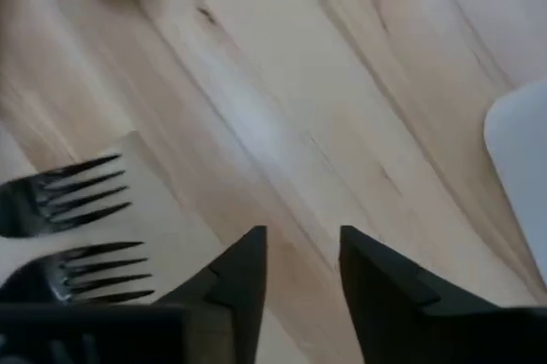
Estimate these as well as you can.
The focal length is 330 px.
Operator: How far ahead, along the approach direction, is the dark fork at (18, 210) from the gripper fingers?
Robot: Approx. 25 millimeters
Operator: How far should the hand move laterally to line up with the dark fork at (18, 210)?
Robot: 116 millimeters to the left
